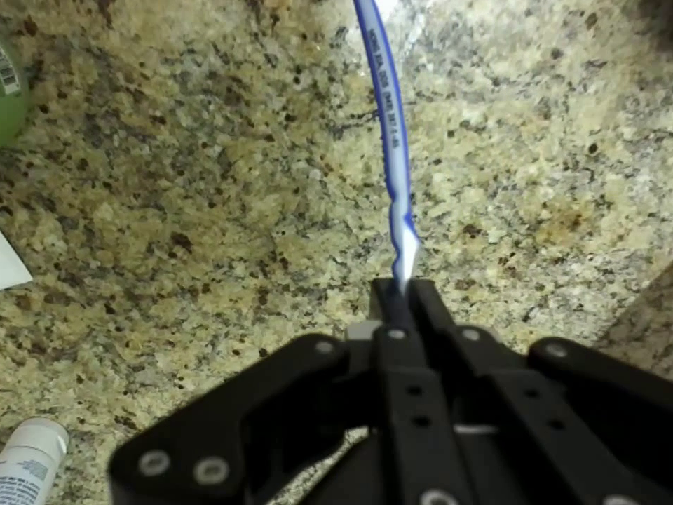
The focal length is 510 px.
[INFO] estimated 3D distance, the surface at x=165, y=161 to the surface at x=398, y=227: 16.7 centimetres
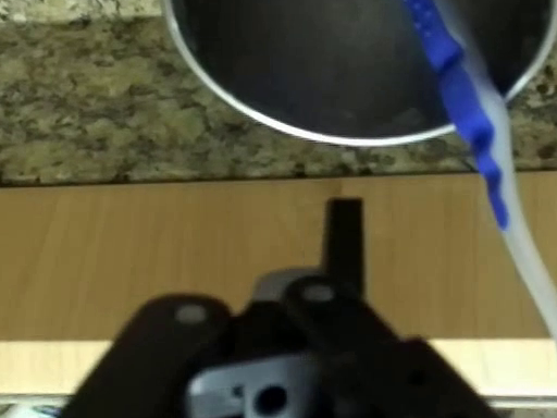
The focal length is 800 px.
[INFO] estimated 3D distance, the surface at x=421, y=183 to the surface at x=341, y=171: 2.8 centimetres
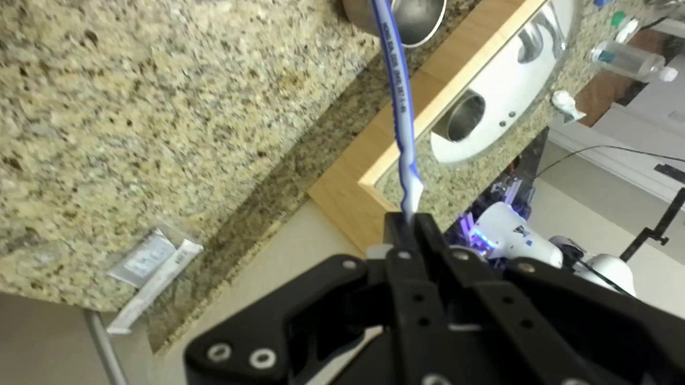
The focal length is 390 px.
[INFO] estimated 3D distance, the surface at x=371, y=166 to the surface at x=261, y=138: 16.2 centimetres
